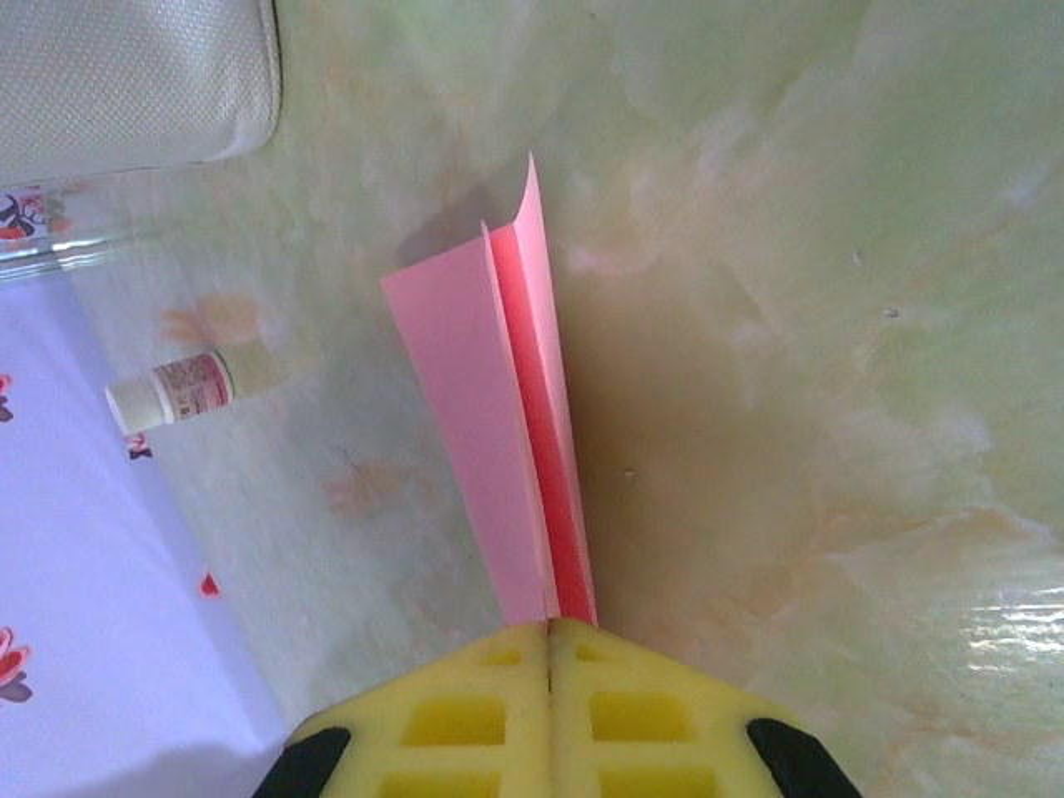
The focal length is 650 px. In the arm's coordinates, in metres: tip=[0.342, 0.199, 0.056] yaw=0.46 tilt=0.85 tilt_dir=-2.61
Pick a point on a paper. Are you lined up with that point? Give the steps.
Paper: pixel (474, 306)
Where the gripper would land if lowered straight down: (722, 524)
Gap right in the picture ≈ -0.063 m
Gap up in the picture ≈ 0.029 m
Picture right, in the arm's axes = (cos(yaw), sin(yaw)) = (cos(0.46), sin(0.46)) = (0.896, 0.444)
Picture up, in the arm's axes = (-sin(yaw), cos(yaw)) = (-0.444, 0.896)
Move = gap right * picture right + gap up * picture up = -0.063 * (0.896, 0.444) + 0.029 * (-0.444, 0.896) = (-0.069, -0.002) m
Target = tip + move = (0.342, 0.199) + (-0.069, -0.002) = (0.273, 0.197) m
Length of the move = sqrt((-0.069)^2 + (-0.002)^2) = 0.069 m
Lined up (within 0.02 m)? 0.069 >= 0.02, so no
